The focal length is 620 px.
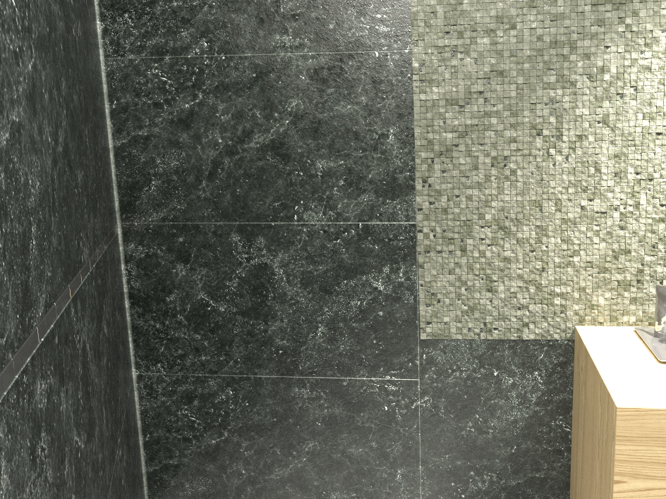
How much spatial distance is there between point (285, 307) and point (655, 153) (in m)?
1.32

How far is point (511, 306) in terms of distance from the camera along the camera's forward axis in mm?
1995

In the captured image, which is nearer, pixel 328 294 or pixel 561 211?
pixel 561 211

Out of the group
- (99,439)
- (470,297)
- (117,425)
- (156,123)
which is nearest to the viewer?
(99,439)

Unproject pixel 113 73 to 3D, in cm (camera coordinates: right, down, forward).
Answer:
(-72, -58, 218)

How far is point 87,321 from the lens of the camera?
4.78ft

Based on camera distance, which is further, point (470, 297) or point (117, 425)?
point (470, 297)

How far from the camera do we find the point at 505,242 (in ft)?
6.44

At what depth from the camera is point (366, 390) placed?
7.12 ft

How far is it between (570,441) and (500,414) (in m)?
0.26

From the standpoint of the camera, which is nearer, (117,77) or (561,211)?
(561,211)

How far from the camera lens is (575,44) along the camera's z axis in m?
1.81

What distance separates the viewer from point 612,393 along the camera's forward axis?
55.8 inches

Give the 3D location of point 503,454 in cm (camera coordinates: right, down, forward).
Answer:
(59, 72, 210)

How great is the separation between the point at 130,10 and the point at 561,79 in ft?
4.62

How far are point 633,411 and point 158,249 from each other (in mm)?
1626

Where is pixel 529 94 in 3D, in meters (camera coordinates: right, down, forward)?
(0.61, -0.49, 1.87)

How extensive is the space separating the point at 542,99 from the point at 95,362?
144cm

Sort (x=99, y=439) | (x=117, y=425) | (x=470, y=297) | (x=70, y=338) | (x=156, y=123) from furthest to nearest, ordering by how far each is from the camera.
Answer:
1. (x=156, y=123)
2. (x=470, y=297)
3. (x=117, y=425)
4. (x=99, y=439)
5. (x=70, y=338)

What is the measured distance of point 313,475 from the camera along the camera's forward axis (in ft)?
7.46

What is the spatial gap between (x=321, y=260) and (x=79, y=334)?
0.93 m

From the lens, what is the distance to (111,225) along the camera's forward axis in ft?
6.85

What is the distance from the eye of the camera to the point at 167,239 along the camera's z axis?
2241 millimetres
